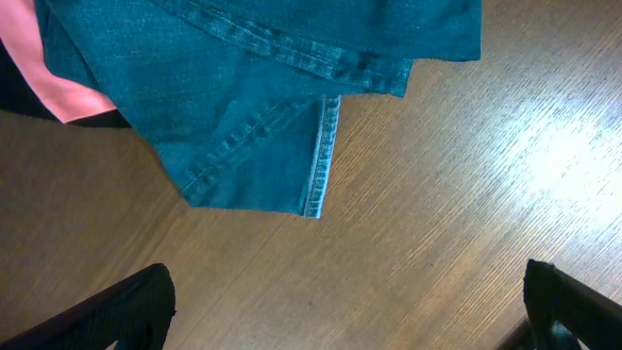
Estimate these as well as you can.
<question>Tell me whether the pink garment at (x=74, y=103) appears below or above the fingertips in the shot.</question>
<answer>above</answer>
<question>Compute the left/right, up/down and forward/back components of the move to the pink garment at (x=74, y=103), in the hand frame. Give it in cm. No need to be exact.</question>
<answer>18 to the left; 1 up; 16 forward</answer>
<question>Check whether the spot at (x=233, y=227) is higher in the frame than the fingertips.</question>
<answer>yes</answer>
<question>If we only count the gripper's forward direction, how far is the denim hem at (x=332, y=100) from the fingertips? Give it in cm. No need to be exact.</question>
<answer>20</answer>
